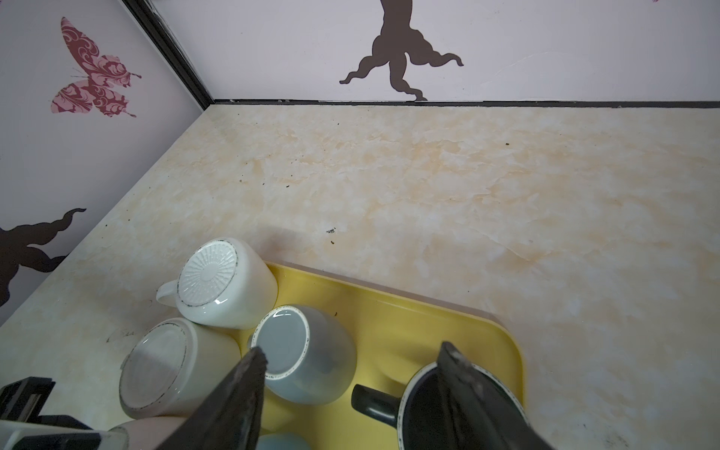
The camera is separated from the point at [163, 271] by 42.3 centimeters.
The camera is separated from the point at [634, 17] by 34.4 centimeters.
The range from the camera to the point at [458, 48] is 44.3 centimeters.
Depth comparison of the point at [127, 54] and the point at [434, 179]: the farther is the point at [127, 54].
